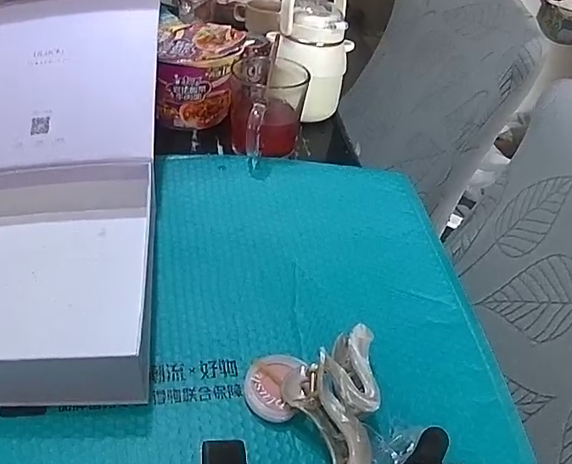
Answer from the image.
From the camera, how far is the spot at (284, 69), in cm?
60

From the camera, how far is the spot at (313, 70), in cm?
64

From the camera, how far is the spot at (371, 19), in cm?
331

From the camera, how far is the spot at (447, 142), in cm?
79

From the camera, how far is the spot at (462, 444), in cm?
36

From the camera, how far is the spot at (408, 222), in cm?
54

